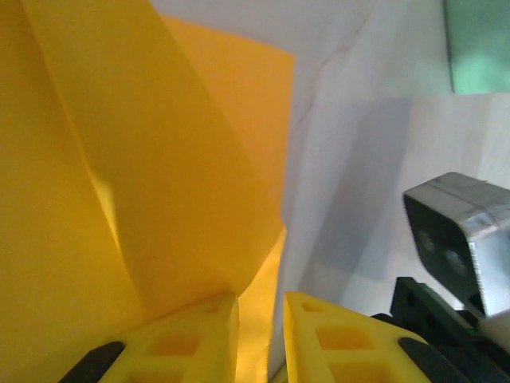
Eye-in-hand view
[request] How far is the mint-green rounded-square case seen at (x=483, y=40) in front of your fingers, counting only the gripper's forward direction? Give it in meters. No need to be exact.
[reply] About 0.23 m
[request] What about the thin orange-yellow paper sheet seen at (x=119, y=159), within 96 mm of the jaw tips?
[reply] Yes
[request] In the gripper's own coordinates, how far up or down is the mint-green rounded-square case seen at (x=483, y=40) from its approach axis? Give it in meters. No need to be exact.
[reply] 0.07 m up
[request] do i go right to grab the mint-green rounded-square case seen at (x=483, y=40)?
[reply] Yes
